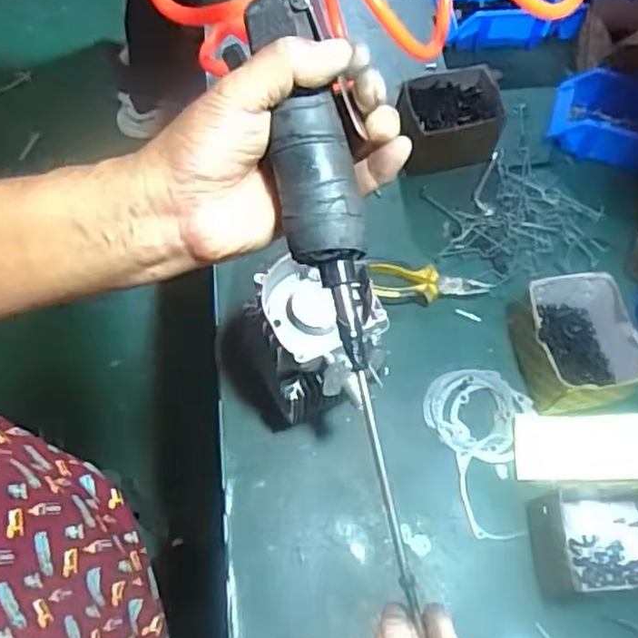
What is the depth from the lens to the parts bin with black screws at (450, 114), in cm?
97.5
